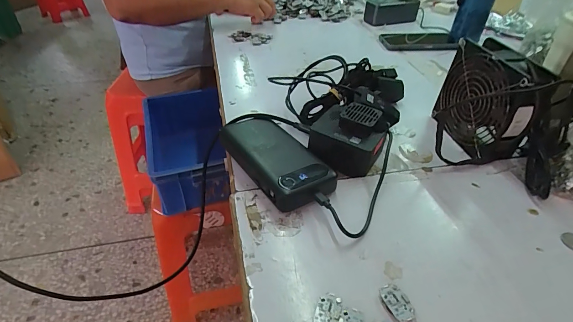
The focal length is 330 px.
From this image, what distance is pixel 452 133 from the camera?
0.451 m

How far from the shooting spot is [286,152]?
14.50 inches

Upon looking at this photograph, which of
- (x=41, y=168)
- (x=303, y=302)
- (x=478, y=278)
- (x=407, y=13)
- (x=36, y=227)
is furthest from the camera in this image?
(x=41, y=168)

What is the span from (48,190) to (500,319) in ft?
5.778

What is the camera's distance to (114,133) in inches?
47.41

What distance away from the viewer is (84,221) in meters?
1.346

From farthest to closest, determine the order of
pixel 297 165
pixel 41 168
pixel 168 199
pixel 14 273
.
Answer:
pixel 41 168
pixel 14 273
pixel 168 199
pixel 297 165

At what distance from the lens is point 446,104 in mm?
456

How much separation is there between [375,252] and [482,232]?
4.51 inches

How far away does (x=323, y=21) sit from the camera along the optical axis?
0.859m

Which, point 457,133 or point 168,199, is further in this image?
point 168,199

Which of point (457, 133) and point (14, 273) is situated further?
point (14, 273)

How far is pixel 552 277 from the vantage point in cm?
28.4

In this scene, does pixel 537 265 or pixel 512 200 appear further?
pixel 512 200

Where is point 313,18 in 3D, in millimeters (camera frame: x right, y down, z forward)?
(69, -374, 860)

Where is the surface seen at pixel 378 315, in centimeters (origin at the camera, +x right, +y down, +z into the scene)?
(7.0, 11.7, 24.8)

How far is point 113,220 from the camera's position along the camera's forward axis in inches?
52.61

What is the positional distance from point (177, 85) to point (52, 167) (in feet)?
3.562

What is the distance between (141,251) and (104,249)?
5.73 inches

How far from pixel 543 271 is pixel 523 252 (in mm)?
20

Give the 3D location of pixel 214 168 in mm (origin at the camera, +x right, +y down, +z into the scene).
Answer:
(-148, 17, 666)

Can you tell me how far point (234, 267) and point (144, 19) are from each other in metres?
0.853

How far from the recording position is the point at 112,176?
1.565 m
